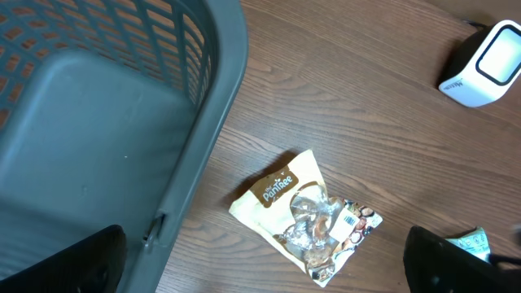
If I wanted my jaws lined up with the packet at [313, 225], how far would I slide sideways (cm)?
Laterally, the packet at [313, 225] lies away from the gripper tips by 8.2 cm to the right.
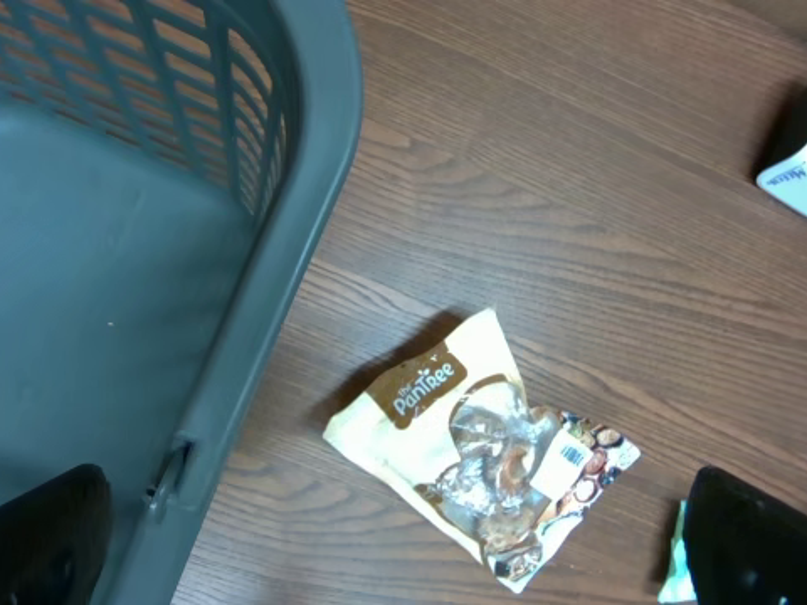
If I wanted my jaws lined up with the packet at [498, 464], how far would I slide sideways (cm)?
Laterally, the packet at [498, 464] lies away from the gripper tips by 8.2 cm to the right.
